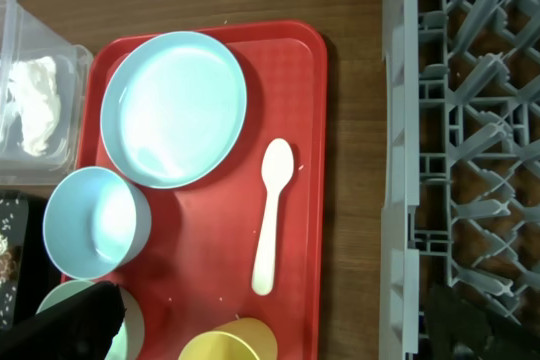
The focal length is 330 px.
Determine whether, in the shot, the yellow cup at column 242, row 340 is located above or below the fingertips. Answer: In the shot, the yellow cup at column 242, row 340 is below the fingertips.
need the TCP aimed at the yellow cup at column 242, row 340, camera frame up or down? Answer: Should be down.
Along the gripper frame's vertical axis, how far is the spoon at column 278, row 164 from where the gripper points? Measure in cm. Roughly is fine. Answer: In the gripper frame, the vertical correction needed to align with the spoon at column 278, row 164 is 6 centimetres down.
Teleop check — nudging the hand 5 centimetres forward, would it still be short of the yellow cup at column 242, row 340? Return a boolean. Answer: true
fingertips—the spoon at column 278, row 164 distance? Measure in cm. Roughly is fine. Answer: It's 25 centimetres.
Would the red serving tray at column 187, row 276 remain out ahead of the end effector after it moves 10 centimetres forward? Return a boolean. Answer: true
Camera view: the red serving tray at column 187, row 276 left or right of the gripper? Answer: Pretty sure it's left.
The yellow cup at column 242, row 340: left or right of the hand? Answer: Left, I think.
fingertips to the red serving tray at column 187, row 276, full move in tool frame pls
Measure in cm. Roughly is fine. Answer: Go 9 centimetres left, 17 centimetres down and 21 centimetres forward.
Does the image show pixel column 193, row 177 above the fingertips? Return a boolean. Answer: True.
